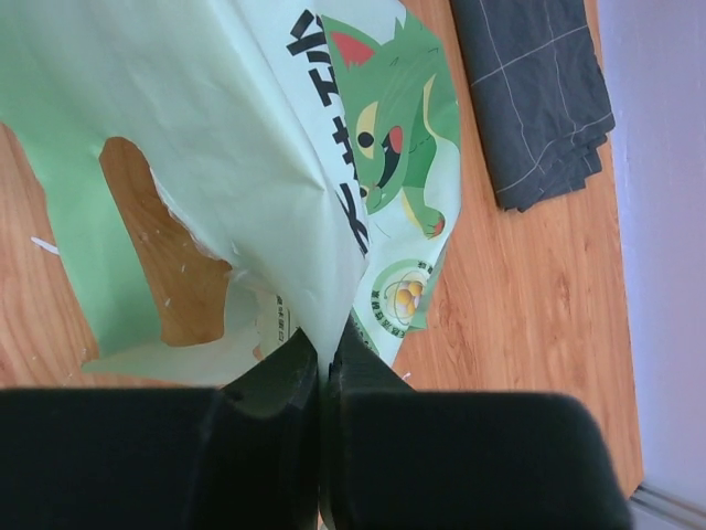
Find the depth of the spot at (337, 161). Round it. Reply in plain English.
Close to 12 centimetres.

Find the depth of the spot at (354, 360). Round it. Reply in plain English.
Close to 10 centimetres.

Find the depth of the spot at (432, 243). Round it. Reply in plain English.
Close to 21 centimetres.

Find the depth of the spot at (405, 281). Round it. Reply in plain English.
Close to 21 centimetres.

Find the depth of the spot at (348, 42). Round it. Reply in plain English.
Close to 17 centimetres.

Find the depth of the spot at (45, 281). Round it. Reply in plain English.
Close to 21 centimetres.

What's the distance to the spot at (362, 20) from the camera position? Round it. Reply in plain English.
I'd say 16 centimetres.

